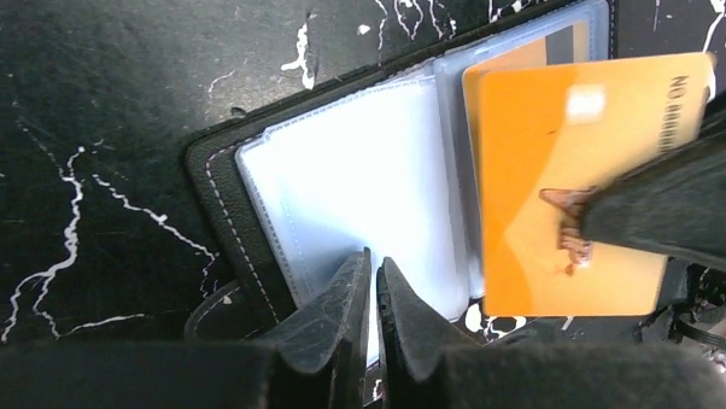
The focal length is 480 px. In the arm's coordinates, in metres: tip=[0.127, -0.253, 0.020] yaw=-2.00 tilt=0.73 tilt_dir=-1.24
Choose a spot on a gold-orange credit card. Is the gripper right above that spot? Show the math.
Gold-orange credit card: at (563, 128)
Where the gripper would land: (358, 257)
Gap right in the picture: about 0.041 m
Gap up in the picture: about 0.045 m
Picture right, in the arm's axes = (cos(yaw), sin(yaw)) = (cos(-2.00), sin(-2.00)) = (-0.416, -0.909)
Picture up, in the arm's axes = (-sin(yaw), cos(yaw)) = (0.909, -0.416)
Move = gap right * picture right + gap up * picture up = 0.041 * (-0.416, -0.909) + 0.045 * (0.909, -0.416) = (0.024, -0.056) m
Target = tip + move = (0.127, -0.253) + (0.024, -0.056) = (0.151, -0.309) m
Distance to move = sqrt(0.024^2 + (-0.056)^2) = 0.061 m
Lined up (within 0.02 m)? 0.061 >= 0.02, so no
